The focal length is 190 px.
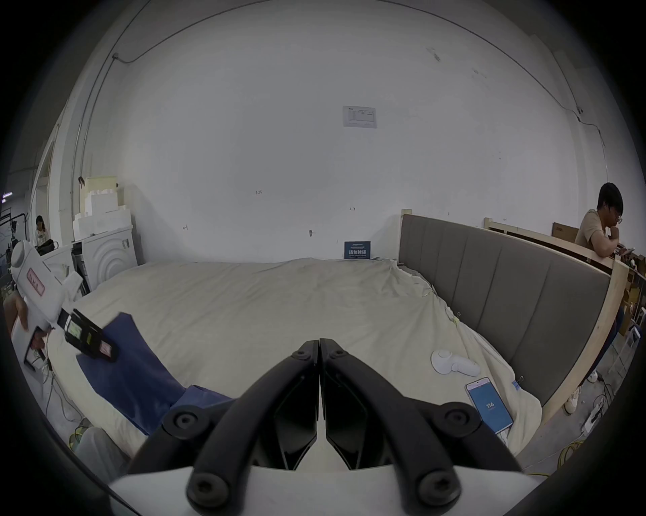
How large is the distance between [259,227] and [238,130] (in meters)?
0.71

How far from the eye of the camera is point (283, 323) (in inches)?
22.74

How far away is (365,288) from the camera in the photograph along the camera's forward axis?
2.583 ft

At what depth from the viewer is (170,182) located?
3.648 ft

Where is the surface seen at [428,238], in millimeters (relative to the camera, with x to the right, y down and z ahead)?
(476, -90, 777)

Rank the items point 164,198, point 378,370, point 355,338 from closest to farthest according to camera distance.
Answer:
point 378,370
point 355,338
point 164,198

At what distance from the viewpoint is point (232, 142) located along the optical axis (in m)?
1.06

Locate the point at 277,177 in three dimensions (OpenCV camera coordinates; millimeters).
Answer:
(-293, -520, 1140)

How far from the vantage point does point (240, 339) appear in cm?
49.5

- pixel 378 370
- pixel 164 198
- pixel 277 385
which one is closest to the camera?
pixel 277 385

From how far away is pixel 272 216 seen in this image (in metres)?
1.21

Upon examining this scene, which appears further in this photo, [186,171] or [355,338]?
[186,171]

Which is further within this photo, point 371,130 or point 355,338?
point 371,130

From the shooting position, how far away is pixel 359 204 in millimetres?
1192

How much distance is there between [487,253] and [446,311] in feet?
0.75

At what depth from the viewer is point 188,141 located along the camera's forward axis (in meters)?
1.03

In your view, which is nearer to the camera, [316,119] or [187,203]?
[316,119]

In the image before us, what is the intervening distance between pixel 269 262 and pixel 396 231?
90.0 cm

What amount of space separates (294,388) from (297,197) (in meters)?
1.21

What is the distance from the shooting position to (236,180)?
3.732 feet

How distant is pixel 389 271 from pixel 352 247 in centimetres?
38.3

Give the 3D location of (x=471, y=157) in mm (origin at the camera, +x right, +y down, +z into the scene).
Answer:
(1163, -794, 1067)

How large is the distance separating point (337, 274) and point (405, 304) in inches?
15.88
